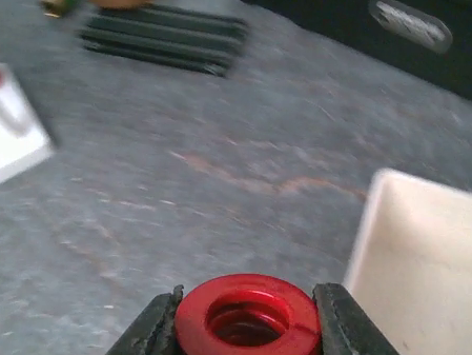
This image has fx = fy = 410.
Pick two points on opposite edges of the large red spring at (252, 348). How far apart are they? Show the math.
True span ≈ 2.6 cm
Opposite edges: (181, 348), (320, 348)
Span in the image = 320 − 181 = 139 px
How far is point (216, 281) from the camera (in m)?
0.09
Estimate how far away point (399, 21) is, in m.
0.31
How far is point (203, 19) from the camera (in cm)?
38.2
